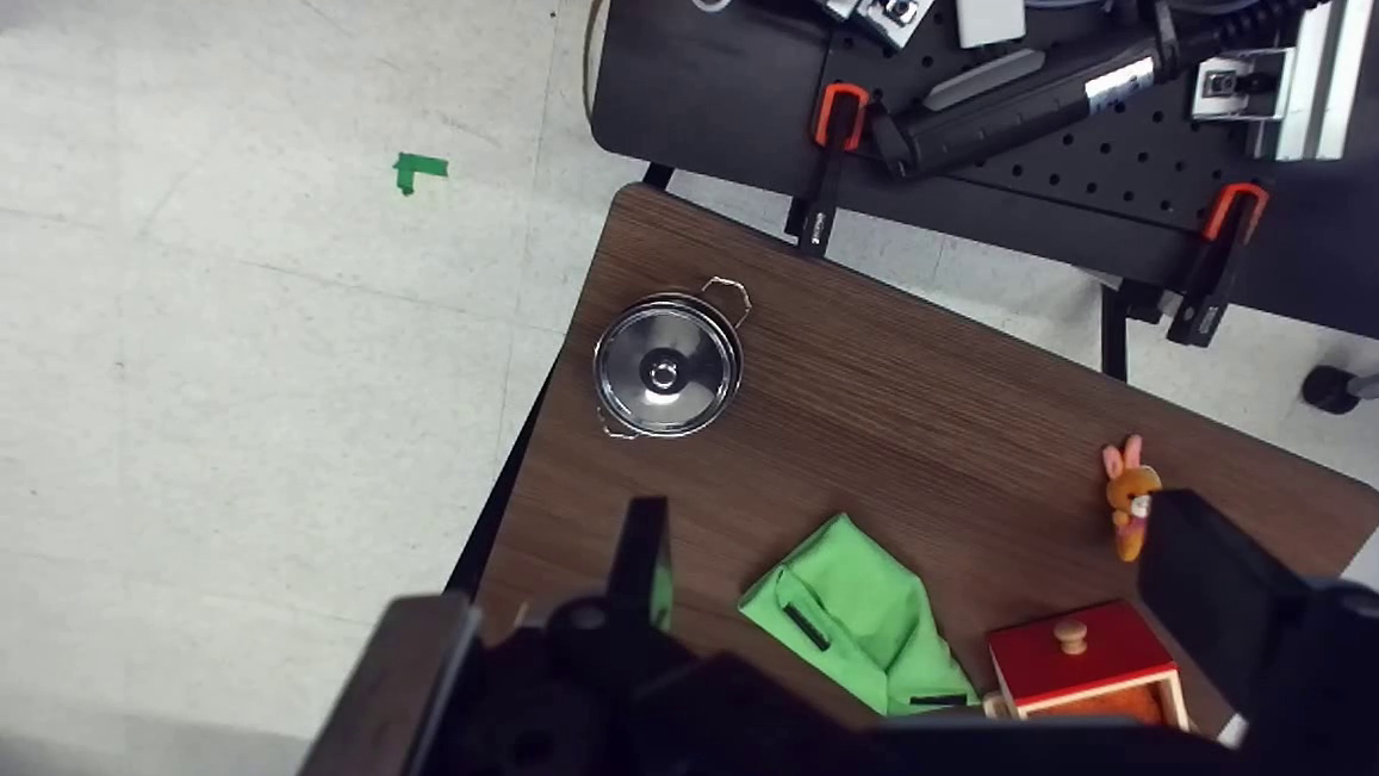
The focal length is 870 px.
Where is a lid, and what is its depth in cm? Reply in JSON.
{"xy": [664, 355], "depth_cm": 57.7}
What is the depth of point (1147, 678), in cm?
59.6
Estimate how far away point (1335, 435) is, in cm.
140.5
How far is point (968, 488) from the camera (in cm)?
65.7
